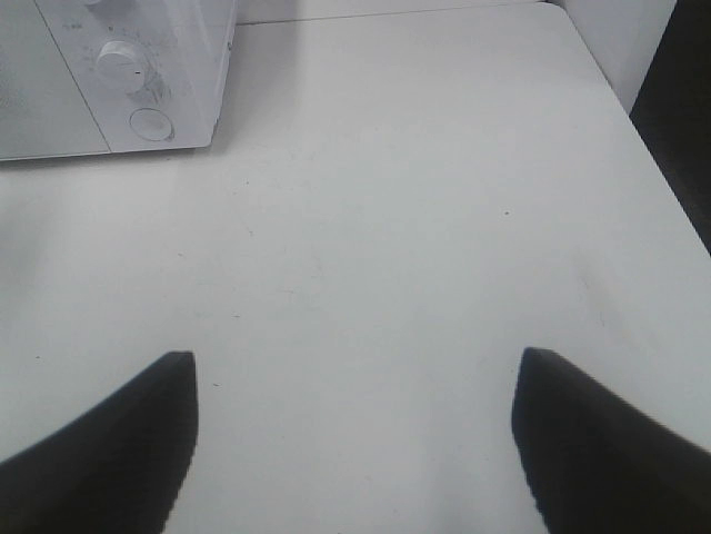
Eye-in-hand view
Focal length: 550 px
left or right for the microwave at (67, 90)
left
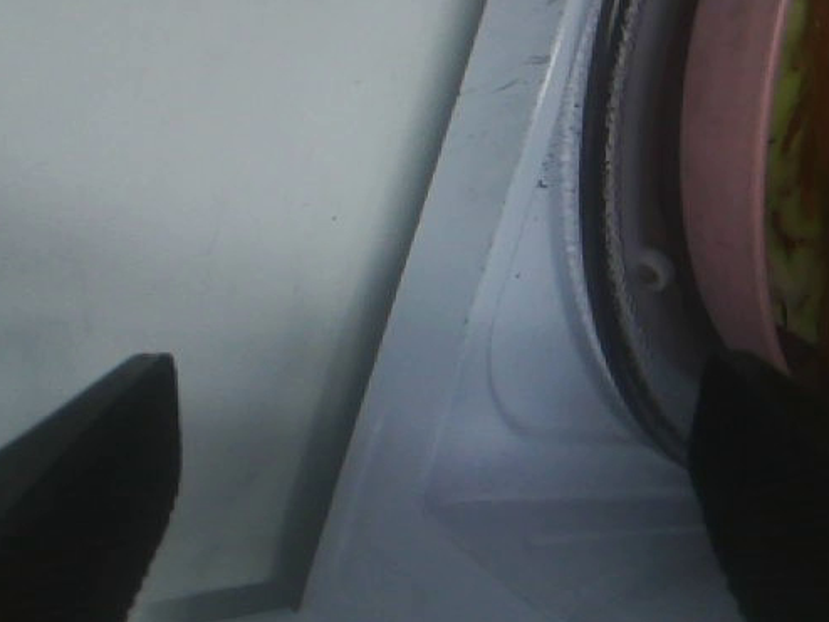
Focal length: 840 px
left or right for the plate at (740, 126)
right
